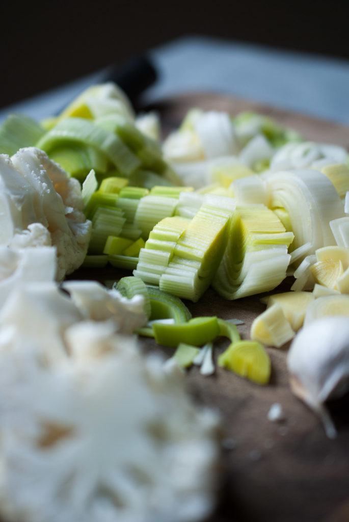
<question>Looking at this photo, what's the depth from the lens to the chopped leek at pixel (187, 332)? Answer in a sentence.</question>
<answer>Seen from the camera, the chopped leek at pixel (187, 332) lies at a depth of 24.6 centimeters.</answer>
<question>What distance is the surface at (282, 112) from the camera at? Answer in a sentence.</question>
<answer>The surface at (282, 112) has a depth from the camera of 45.7 centimeters.</answer>
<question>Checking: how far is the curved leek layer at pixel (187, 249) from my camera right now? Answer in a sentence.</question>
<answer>The curved leek layer at pixel (187, 249) appears at a camera distance of 27.0 centimeters.</answer>
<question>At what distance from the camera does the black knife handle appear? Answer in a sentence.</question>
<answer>The camera is separated from the black knife handle by 47.1 centimeters.</answer>
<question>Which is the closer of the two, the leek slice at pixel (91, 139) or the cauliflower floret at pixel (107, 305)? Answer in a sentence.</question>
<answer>Between the leek slice at pixel (91, 139) and the cauliflower floret at pixel (107, 305), the one that comes first in depth is the cauliflower floret.</answer>
